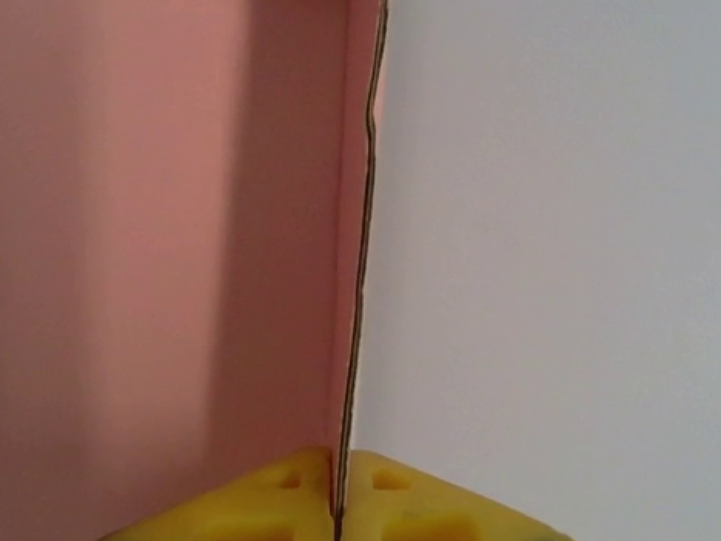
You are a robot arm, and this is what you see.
- Report the depth value at the spot at 159,33. Reply in plain English.
- Close to 10.7 centimeters.
- What's the camera depth reading for the spot at 315,322? Reply in plain English.
- It's 11.3 centimeters away.
- In this picture, how far from the camera is the spot at 82,344? Reply in plain English.
- Estimated at 10.5 centimeters.
- For the log: distance between the spot at 318,288 and the spot at 174,486? Reply in plain English.
- They're about 4.5 centimeters apart.
